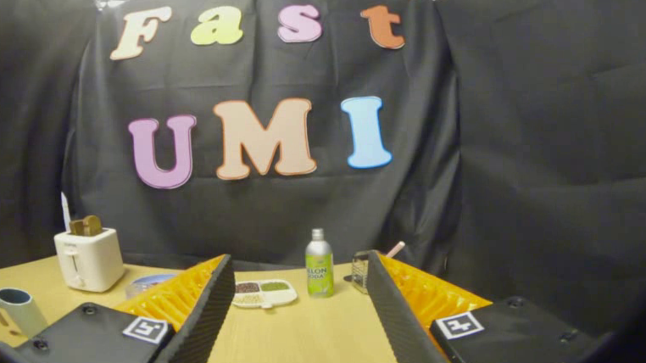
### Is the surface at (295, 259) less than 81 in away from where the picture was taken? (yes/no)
yes

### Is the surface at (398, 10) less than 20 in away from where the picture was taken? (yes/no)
no

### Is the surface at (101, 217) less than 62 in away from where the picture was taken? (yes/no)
yes

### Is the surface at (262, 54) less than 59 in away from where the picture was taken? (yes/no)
yes

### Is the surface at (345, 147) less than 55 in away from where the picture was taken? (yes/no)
yes

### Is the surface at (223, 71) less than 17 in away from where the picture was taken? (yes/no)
no

